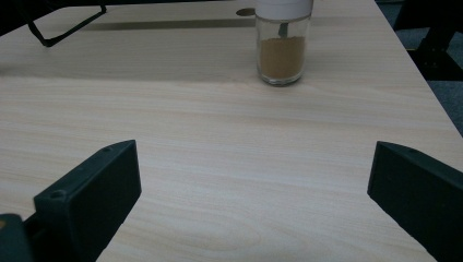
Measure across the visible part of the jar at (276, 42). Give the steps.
Real size ≈ 5.0 cm
Opposite edges: (257, 42), (305, 42)
Size in pixels = 305 - 257 = 48 px
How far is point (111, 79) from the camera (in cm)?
32.7
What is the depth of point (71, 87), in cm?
32.2
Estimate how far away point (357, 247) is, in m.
0.147
